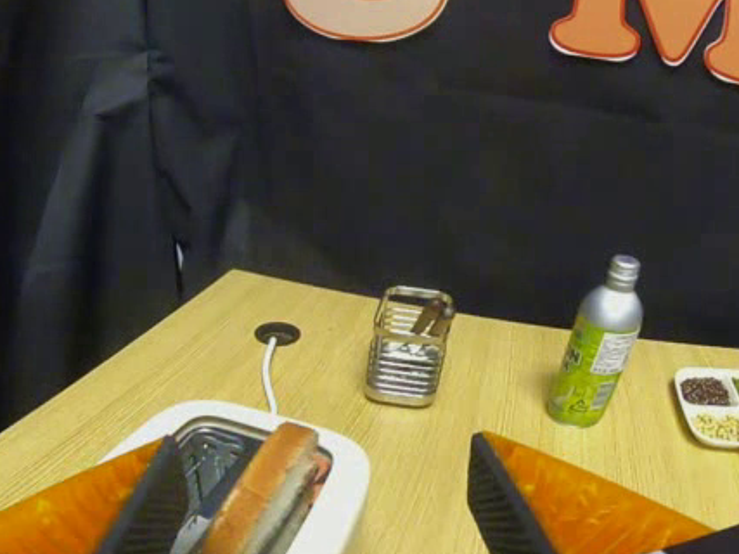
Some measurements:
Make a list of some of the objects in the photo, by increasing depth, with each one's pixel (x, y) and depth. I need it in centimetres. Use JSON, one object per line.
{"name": "green silver bottle", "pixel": [608, 322], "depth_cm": 46.6}
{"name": "metal grater", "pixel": [411, 324], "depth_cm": 55.6}

